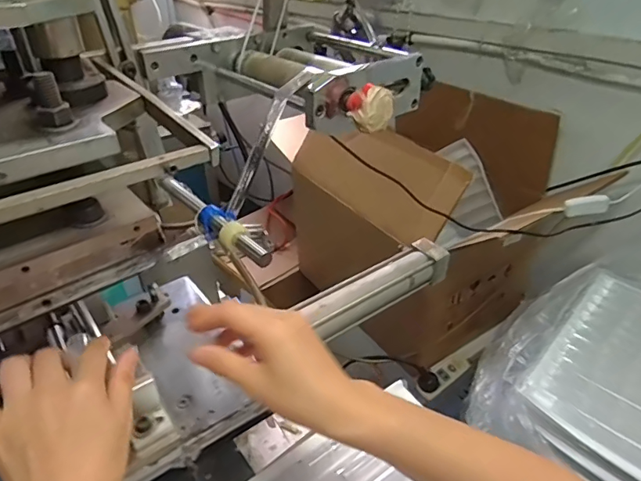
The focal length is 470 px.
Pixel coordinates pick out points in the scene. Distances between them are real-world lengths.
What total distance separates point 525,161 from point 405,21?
413 mm

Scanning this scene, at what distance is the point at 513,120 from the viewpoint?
0.97m

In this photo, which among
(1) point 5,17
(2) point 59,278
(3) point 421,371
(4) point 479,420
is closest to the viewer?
(1) point 5,17

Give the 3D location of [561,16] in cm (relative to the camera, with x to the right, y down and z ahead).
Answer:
(48.0, -44.7, 95.5)

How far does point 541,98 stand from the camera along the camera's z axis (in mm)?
970

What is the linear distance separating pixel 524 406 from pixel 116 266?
518 millimetres

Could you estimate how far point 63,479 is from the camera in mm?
268

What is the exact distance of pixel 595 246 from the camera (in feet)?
3.75

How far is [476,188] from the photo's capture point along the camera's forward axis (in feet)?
3.52

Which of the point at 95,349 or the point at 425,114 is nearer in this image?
the point at 95,349

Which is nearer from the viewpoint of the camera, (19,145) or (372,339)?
(19,145)

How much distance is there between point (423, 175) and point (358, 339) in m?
0.42

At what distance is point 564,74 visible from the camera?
901mm

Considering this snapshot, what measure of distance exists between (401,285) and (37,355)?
42.3 cm

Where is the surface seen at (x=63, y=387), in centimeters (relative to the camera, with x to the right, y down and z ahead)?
(-16.4, 9.4, 29.6)

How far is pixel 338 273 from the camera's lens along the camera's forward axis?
1148 mm

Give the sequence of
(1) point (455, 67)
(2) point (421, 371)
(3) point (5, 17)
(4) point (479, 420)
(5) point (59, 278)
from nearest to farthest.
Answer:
(3) point (5, 17), (5) point (59, 278), (4) point (479, 420), (2) point (421, 371), (1) point (455, 67)

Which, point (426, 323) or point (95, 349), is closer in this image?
point (95, 349)

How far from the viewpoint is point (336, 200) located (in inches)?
39.83

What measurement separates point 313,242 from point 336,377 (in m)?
0.86

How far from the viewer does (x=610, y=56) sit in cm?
83.0

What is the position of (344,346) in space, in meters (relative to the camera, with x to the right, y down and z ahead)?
(0.055, 0.244, 1.082)

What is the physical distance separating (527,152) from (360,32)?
49.1 centimetres
